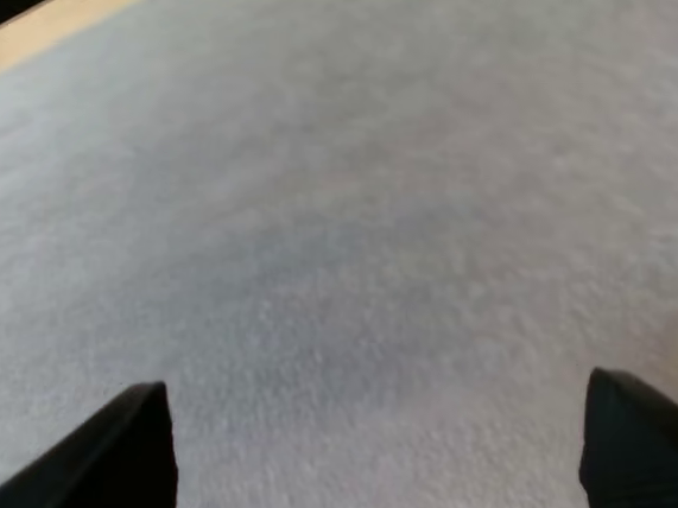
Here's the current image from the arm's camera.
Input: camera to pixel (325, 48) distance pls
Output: Approximately 0.493 m.
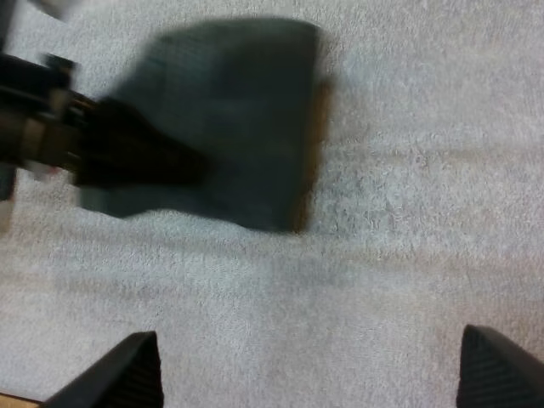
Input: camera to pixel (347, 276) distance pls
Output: Approximately 0.361 m.
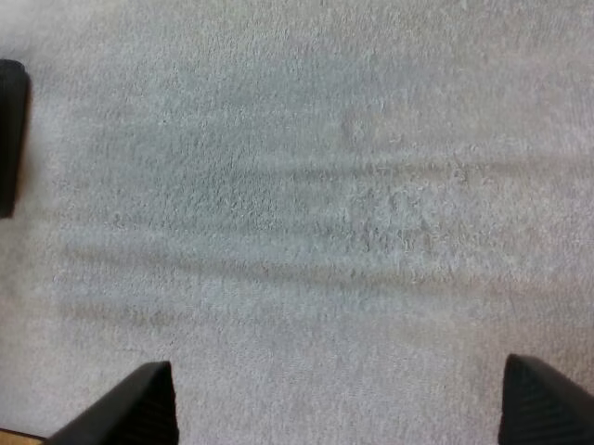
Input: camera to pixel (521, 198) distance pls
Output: Approximately 0.331 m.
